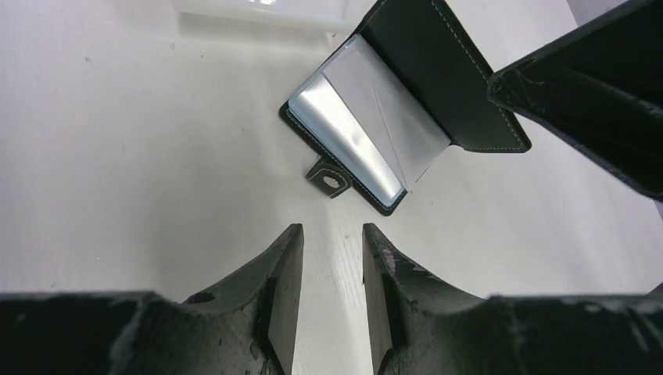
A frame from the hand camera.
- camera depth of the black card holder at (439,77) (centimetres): 18.4
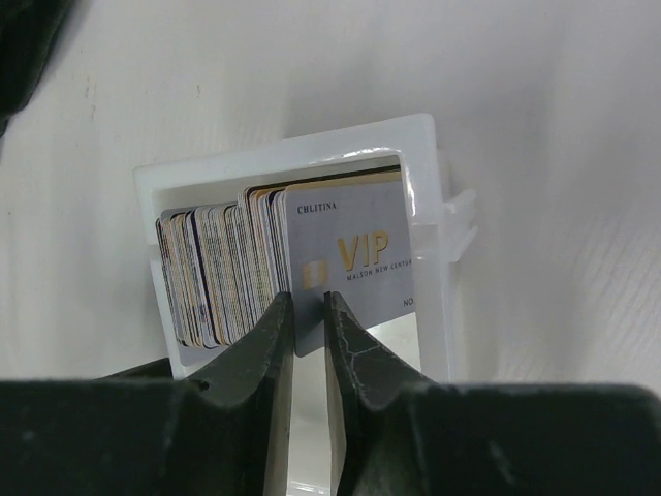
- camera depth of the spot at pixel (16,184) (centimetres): 33.5
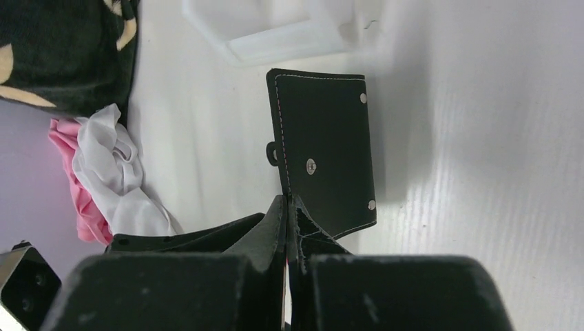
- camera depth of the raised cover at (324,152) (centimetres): 17.1
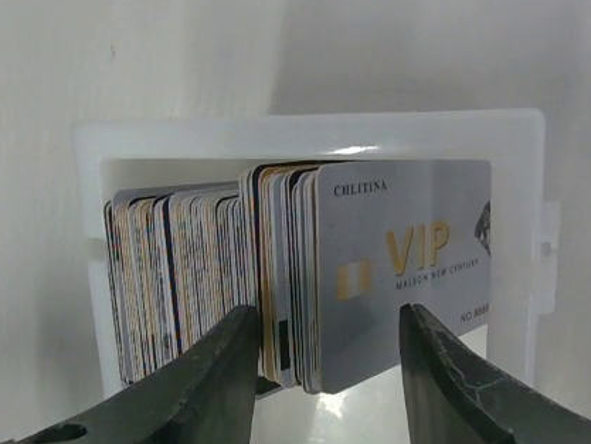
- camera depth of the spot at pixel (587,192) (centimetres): 18.9
